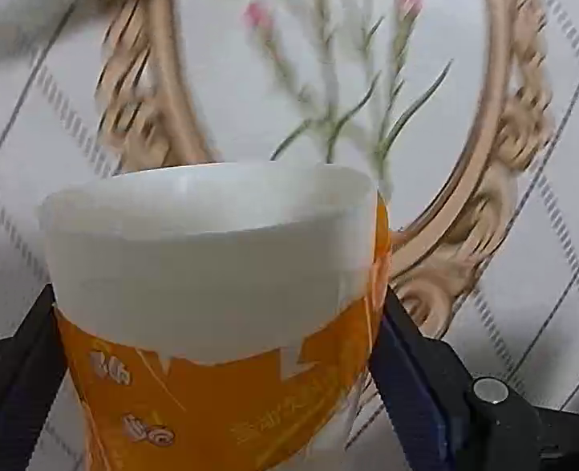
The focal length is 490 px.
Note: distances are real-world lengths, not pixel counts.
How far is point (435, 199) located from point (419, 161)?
0.021 metres

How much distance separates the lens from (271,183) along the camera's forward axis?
0.142 m

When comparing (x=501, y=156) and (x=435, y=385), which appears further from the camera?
(x=501, y=156)

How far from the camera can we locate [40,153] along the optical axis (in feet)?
0.701

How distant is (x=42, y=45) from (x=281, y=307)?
19.6cm

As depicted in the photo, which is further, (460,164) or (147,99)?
(460,164)

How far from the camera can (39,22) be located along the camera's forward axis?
0.195m

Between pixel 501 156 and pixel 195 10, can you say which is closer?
pixel 195 10

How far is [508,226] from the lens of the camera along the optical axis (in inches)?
9.68

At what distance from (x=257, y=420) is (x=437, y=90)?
0.190m

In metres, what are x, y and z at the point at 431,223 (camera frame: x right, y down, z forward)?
(0.072, -0.004, 0.241)

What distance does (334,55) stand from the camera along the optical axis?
0.713 ft

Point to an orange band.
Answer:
(215, 431)

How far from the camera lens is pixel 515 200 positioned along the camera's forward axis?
9.58 inches

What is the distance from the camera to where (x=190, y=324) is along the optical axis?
0.079 m

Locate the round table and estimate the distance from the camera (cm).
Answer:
(572, 257), 25.6 cm

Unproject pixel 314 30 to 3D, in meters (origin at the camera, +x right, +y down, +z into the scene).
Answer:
(0.014, -0.094, 0.214)

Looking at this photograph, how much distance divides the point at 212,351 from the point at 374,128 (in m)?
0.170

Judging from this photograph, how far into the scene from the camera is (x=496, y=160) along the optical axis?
23.7 centimetres
